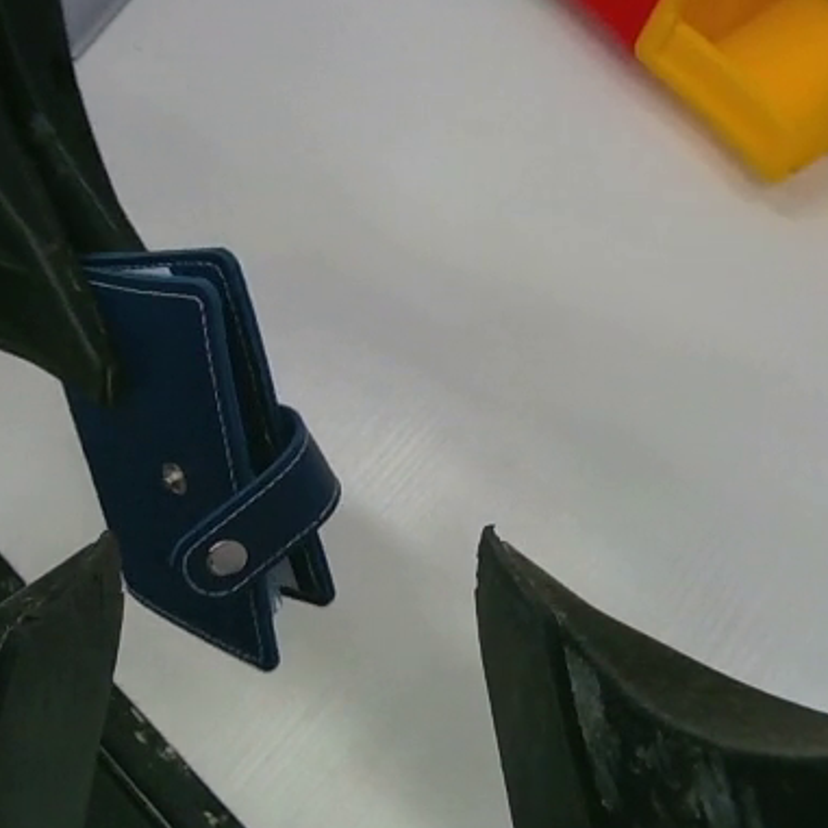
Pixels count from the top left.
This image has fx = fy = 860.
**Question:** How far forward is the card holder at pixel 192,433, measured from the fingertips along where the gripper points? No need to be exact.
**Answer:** 0.05m.

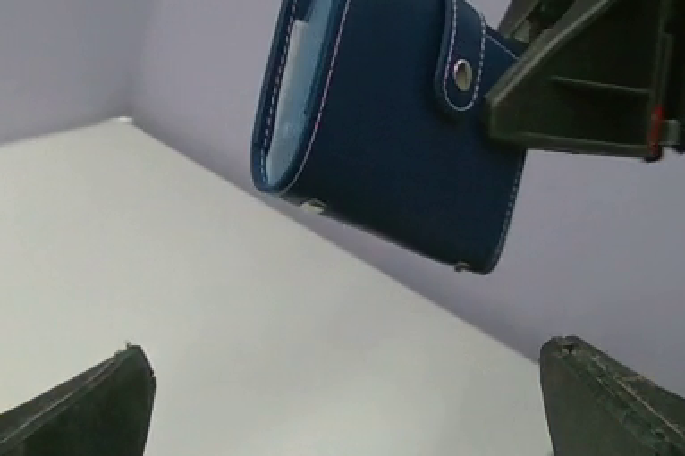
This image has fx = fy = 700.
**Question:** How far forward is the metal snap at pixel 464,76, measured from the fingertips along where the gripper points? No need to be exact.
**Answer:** 0.11m.

